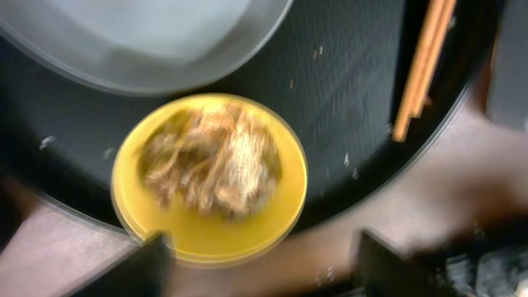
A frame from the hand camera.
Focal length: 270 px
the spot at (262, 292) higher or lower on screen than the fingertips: lower
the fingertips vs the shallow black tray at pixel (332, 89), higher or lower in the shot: lower
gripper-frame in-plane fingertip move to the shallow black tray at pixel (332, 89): 0.052 metres to the right, 0.024 metres up
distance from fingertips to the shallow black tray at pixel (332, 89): 0.143 metres
